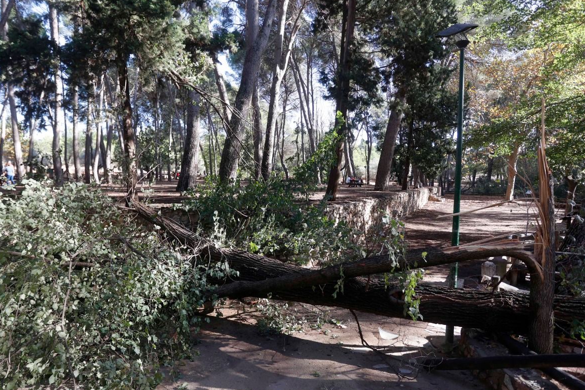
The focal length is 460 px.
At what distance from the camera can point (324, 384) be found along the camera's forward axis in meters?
4.46

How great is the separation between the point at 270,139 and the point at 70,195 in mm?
11789

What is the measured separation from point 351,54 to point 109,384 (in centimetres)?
1200

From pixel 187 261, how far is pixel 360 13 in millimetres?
11127

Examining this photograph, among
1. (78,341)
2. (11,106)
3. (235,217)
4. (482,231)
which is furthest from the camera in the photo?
(11,106)

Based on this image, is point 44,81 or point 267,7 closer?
point 44,81

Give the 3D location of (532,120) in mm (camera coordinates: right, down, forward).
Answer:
(5372, -1655, 10627)

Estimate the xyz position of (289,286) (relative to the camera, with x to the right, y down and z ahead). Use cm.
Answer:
(-3, 102, 507)

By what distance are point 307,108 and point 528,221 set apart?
27996mm

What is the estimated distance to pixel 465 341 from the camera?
197 inches

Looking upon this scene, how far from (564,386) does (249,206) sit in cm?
439

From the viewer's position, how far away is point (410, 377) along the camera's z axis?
15.1ft

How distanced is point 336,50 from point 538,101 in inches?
426

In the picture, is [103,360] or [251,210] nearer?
[103,360]

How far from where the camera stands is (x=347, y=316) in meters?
6.68

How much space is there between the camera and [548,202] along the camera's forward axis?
4.01m

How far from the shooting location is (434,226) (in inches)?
627

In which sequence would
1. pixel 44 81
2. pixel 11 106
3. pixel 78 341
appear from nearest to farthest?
1. pixel 78 341
2. pixel 44 81
3. pixel 11 106

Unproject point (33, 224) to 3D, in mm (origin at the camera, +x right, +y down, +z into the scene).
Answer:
(-2215, 248, 3805)

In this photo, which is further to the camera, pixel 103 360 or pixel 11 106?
pixel 11 106

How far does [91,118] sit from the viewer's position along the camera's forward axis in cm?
1762

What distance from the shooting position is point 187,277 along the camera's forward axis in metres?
4.61

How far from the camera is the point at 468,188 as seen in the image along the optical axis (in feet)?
142
